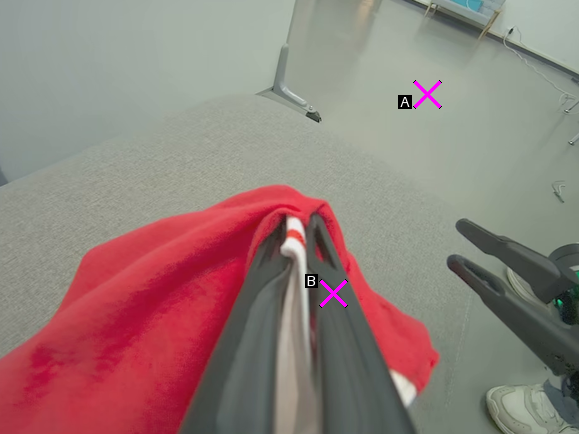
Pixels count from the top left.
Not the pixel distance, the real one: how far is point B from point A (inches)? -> roughly 73.9 inches
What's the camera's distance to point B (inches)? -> Approximately 2.9 inches.
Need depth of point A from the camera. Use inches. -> Around 65.0 inches.
